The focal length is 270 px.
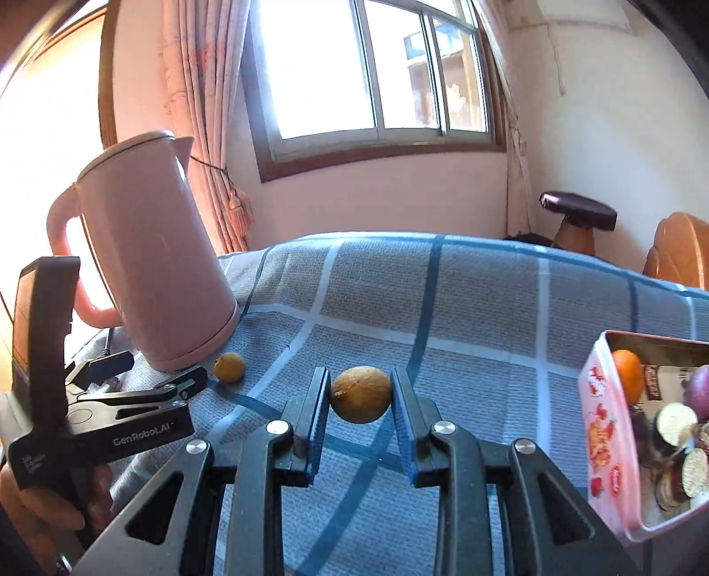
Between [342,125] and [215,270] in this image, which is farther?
[342,125]

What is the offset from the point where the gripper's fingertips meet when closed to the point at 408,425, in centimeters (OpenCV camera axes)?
(1.5, 0.1, -5.0)

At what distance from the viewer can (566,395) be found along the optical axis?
14.8 centimetres

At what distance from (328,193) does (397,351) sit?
3.284ft

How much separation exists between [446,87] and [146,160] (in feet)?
5.697

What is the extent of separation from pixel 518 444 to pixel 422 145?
4.876ft

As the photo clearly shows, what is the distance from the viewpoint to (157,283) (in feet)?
0.669

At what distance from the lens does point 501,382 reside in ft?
0.562

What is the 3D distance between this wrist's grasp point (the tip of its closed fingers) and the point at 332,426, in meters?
0.059

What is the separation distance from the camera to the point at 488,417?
6.00 inches

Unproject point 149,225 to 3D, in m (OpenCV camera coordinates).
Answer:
(-0.185, -0.071, 0.183)

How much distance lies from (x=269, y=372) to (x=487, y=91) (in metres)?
2.270

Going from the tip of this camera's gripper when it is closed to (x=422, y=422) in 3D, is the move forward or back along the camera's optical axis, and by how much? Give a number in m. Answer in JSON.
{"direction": "back", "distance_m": 0.049}

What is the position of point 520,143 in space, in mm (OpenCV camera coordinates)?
(1262, -1256, 1555)

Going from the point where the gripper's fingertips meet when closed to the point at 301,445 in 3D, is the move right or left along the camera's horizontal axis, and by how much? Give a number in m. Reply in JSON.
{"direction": "left", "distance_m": 0.018}

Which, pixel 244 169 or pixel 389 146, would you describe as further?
pixel 389 146

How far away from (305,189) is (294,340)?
0.924 meters

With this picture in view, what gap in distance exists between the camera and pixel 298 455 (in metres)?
0.069

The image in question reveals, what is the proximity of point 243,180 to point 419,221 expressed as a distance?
0.944 m

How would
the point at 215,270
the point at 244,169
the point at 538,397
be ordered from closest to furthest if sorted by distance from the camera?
the point at 538,397 < the point at 215,270 < the point at 244,169

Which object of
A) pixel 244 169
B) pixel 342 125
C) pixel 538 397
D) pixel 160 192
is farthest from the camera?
pixel 342 125

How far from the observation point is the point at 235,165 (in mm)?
803

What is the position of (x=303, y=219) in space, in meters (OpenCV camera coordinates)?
(-0.219, -0.347, 1.053)

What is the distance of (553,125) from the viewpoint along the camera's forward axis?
138.4cm

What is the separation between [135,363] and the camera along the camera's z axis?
24.1 centimetres

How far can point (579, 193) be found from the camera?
1.508 m
